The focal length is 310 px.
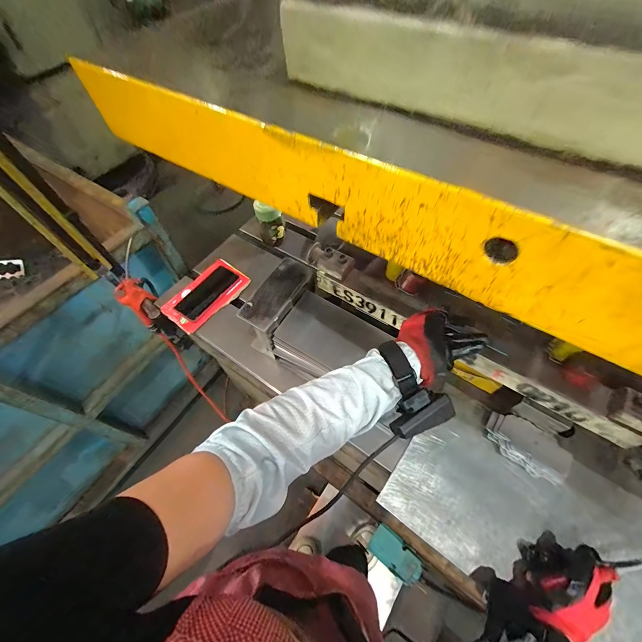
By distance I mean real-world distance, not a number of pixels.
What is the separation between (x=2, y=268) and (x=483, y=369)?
2.115 meters

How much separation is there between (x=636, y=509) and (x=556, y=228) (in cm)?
61.2

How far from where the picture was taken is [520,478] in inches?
20.63

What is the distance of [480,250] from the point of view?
0.224 meters

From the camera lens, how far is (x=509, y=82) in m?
0.200

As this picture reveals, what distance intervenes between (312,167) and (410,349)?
22.6 centimetres

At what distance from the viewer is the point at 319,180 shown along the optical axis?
26.9 cm

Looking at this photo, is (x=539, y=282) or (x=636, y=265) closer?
(x=636, y=265)

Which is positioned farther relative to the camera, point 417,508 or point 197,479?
point 417,508

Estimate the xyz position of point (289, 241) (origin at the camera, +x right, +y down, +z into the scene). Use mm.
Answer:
(-92, -231, 895)

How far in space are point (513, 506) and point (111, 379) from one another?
4.157ft

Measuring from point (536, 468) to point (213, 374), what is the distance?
1532mm

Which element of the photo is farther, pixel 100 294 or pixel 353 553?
pixel 353 553

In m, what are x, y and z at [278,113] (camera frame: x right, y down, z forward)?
(-0.045, -0.221, 0.327)

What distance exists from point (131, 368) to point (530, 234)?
4.327ft

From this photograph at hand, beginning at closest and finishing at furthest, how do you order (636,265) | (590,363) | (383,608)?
(636,265)
(590,363)
(383,608)

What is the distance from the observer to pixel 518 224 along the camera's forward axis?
0.194 m

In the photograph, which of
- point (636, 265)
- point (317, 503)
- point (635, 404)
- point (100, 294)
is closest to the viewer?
point (636, 265)

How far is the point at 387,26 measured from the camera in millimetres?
220

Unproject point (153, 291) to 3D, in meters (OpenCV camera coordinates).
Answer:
(-0.520, -0.091, 0.953)

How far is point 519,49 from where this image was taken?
0.621ft

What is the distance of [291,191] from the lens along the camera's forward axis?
302 mm

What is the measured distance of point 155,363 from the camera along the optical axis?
1231 millimetres
